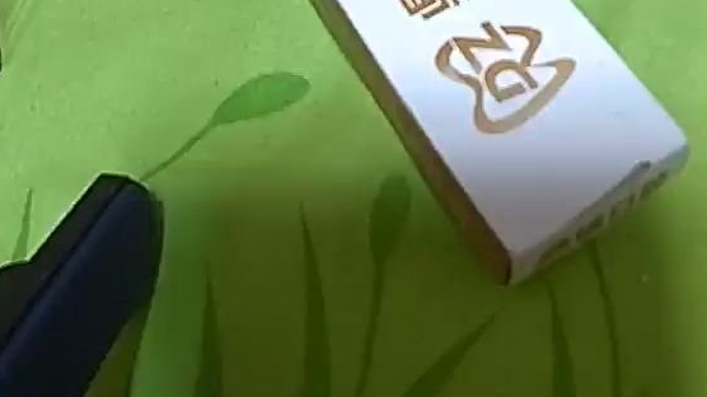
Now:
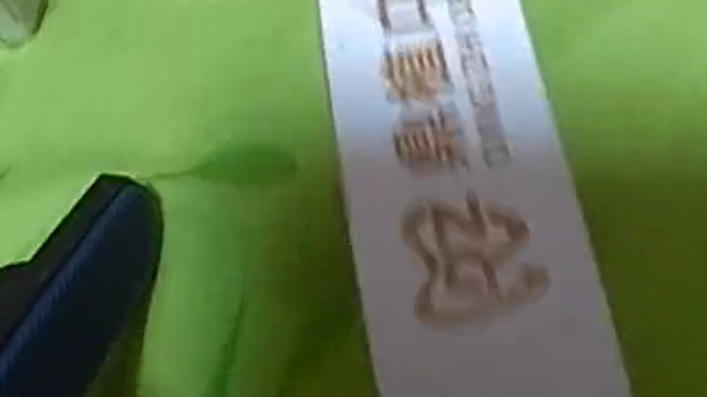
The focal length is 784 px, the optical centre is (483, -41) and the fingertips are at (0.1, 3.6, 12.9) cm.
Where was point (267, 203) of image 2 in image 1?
[286, 124]
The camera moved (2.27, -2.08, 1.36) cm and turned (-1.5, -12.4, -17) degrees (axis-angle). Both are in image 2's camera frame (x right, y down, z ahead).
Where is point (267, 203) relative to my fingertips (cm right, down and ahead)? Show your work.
In image 1: (286, 124)
Lens distortion: large, but it mostly cancels out here
With the camera's turn undone = (286, 124) rotated by (1.5, 12.4, 17) degrees = (423, 60)
Parallax in x = 423 - 267 = 156 px
Pixels from centre = 423 - 483 = -60 px
Depth = (focal length * move right - pixels from centre * move ahead) / parallax = (784 * 2.27 - (-60) * 1.36) / 156 = (1779.68 - (-81.6)) / 156 = 1861.28 / 156 = 11.9 cm
Right of the camera ≈ -3.5 cm
Down from the camera ≈ 4.0 cm
Offset = (right, down, depth) - fingertips = (-3.5, 4.0, 11.9) - (0.1, 3.6, 12.9) = (-3.6, 0.4, -1.0) cm
Is that point where the fingertips would close? maybe
